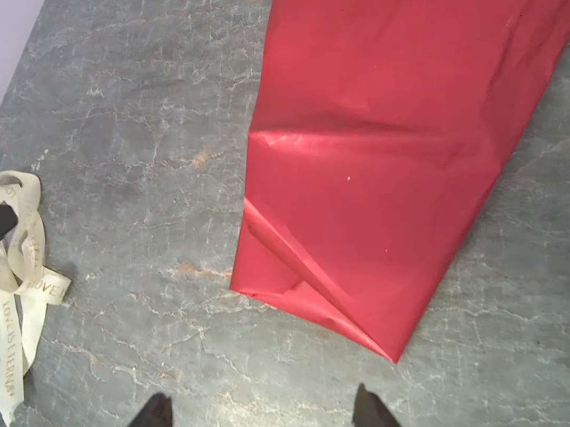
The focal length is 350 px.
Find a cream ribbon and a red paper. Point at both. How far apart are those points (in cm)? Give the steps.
Cream ribbon: pixel (6, 357), depth: about 39.5 cm
Red paper: pixel (427, 8), depth: about 22.2 cm
Gap in the image plane: about 47.6 cm
Depth gap = 39.5 - 22.2 = 17.3 cm
Distance = sqrt(gap in the image plane^2 + depth gap^2) = sqrt(47.6^2 + 17.3^2) = 50.6 cm
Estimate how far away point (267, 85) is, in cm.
26.1
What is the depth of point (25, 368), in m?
0.388
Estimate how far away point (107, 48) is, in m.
0.461
